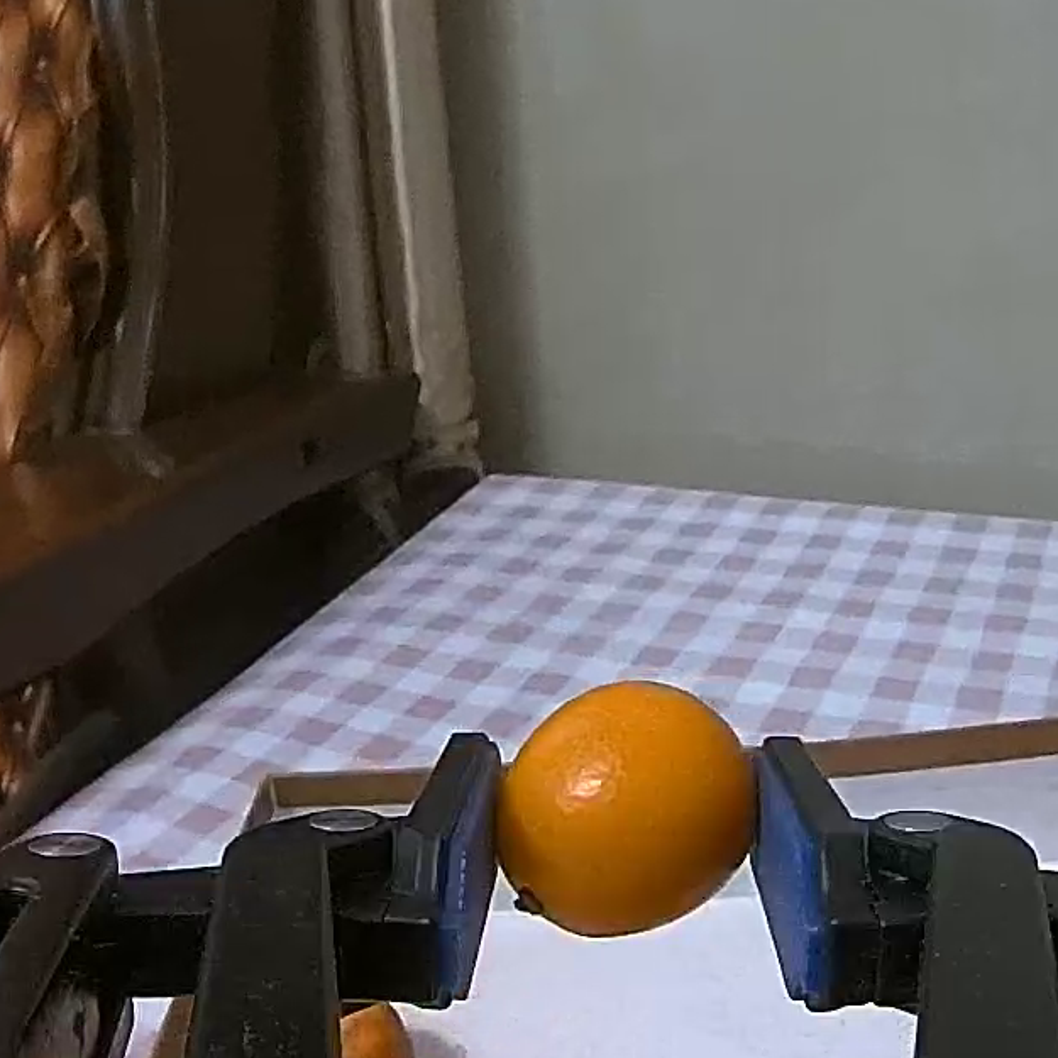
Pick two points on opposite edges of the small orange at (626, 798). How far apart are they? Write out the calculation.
Physical span ≈ 2.9 cm
Opposite edges: (626, 683), (626, 933)
Apparent span = 933 - 683 = 250 px
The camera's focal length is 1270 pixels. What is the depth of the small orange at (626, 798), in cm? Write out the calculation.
Depth = focal length * physical span / apparent span = 1270 * 2.9 / 250 = 14.7 cm
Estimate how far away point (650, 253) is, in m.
0.648
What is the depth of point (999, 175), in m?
0.561
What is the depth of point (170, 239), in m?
0.541
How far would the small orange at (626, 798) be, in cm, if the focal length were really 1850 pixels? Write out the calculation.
Depth = focal length * physical span / apparent span = 1850 * 2.9 / 250 = 21.5 cm
